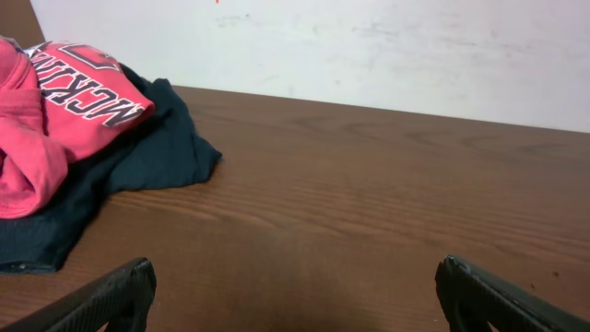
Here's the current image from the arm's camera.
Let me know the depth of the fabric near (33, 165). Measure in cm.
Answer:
25.0 centimeters
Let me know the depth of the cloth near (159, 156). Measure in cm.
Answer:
35.3 centimeters
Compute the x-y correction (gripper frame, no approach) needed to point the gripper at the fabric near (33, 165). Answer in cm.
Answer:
22.2 centimeters left and 3.7 centimeters down
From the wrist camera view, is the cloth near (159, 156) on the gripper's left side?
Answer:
Yes
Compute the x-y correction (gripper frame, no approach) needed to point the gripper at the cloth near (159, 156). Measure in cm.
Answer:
16.3 centimeters left and 7.3 centimeters down
